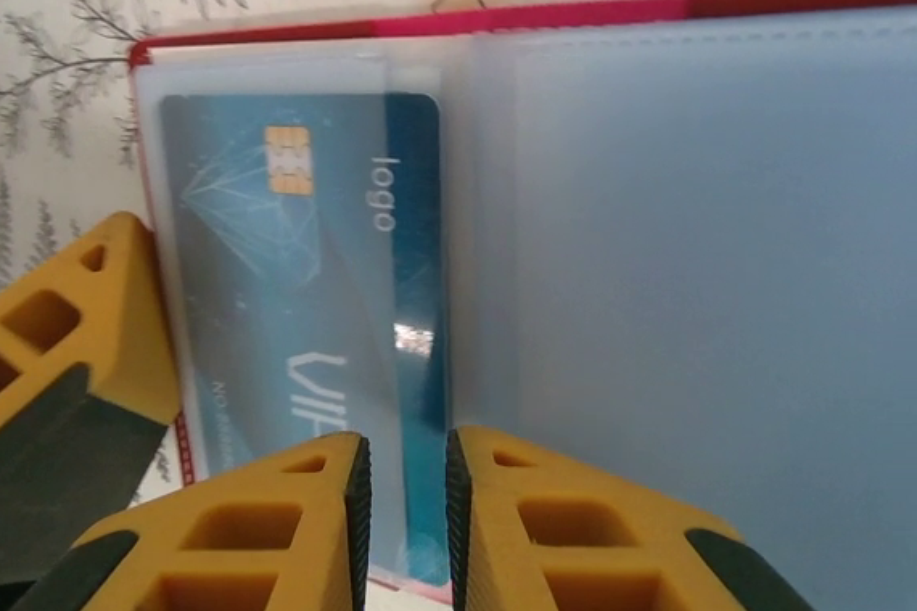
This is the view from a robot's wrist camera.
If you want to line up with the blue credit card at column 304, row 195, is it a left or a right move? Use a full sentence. From the hand's current position, the blue credit card at column 304, row 195 is to the left.
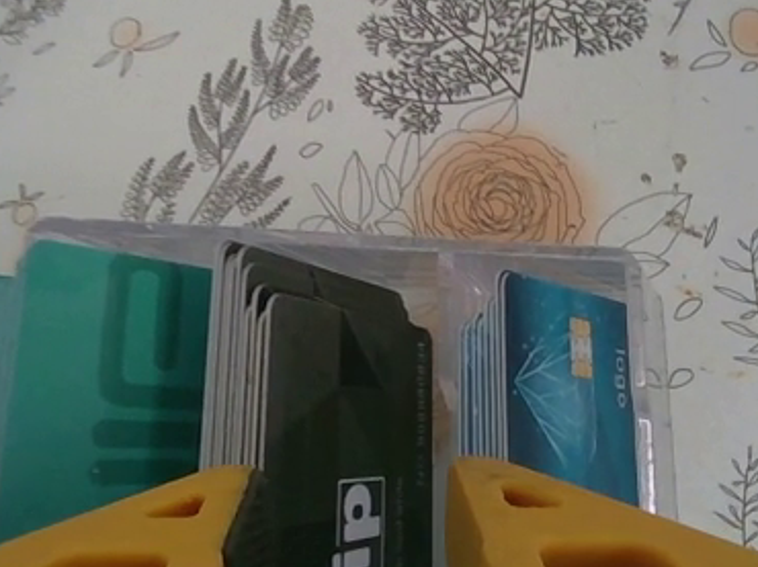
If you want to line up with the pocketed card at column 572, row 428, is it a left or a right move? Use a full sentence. From the hand's current position, the pocketed card at column 572, row 428 is to the right.
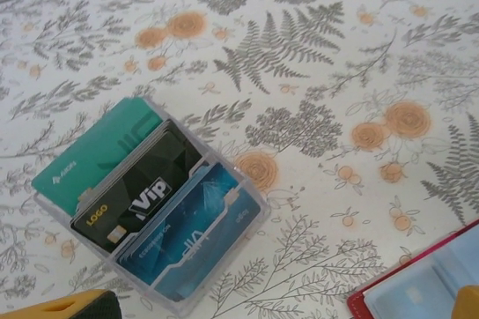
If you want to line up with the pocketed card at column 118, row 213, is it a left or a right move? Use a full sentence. From the hand's current position, the pocketed card at column 118, row 213 is to the left.
